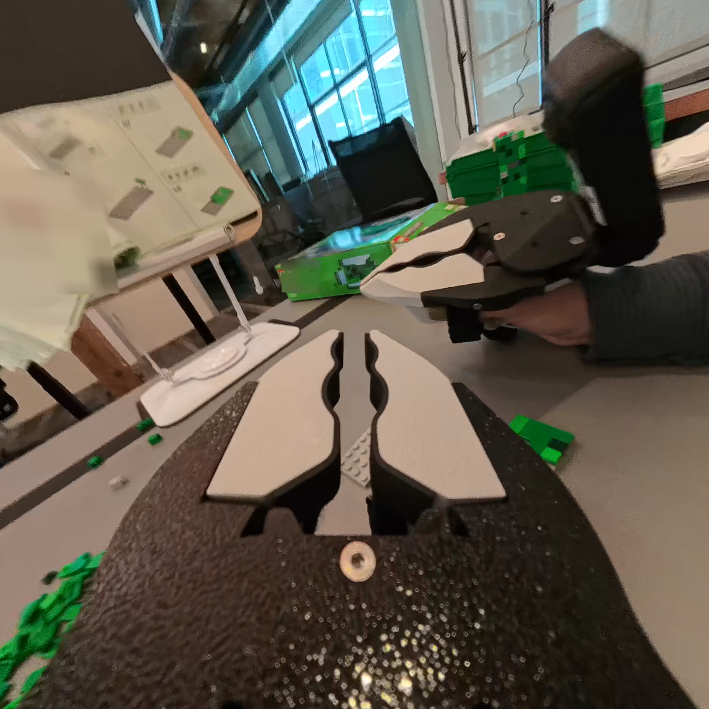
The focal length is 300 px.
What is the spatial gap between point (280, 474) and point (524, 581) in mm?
49

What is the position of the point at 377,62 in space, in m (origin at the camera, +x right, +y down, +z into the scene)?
(0.320, -3.976, 4.057)

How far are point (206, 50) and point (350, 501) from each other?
6.391 metres

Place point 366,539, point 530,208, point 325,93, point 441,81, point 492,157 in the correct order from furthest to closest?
1. point 325,93
2. point 441,81
3. point 492,157
4. point 530,208
5. point 366,539

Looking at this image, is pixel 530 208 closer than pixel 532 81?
Yes

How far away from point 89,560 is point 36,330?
207mm

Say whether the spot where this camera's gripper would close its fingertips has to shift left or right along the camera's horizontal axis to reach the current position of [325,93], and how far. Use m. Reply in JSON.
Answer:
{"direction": "left", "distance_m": 0.480}

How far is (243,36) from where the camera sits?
4001 mm

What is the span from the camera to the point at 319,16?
4072 millimetres

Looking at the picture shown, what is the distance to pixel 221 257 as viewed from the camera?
3639 mm

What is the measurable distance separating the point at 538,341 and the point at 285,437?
10.15 inches

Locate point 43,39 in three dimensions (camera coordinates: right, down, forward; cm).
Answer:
(-33.9, -34.3, 32.4)

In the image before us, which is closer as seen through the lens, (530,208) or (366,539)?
(366,539)

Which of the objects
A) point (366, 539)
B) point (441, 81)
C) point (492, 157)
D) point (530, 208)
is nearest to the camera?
point (366, 539)

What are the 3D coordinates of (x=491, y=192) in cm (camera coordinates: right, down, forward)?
(27.6, -32.7, 60.0)

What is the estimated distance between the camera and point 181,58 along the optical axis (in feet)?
13.361

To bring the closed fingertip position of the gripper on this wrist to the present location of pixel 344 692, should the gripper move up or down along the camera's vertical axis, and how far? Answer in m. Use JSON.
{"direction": "down", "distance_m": 0.051}

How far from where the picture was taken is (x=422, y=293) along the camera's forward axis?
0.202 m

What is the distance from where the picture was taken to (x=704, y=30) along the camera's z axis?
2.350 metres

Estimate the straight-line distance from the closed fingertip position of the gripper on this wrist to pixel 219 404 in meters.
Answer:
0.278

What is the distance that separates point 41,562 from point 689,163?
812 mm

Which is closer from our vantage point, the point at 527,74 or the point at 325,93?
the point at 527,74

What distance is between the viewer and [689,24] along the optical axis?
2.382 meters

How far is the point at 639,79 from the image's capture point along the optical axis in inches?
4.42

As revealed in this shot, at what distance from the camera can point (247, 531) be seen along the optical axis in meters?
0.059

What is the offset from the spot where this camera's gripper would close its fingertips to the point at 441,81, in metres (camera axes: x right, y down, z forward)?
(1.008, -3.159, 3.303)

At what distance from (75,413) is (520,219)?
2092 millimetres
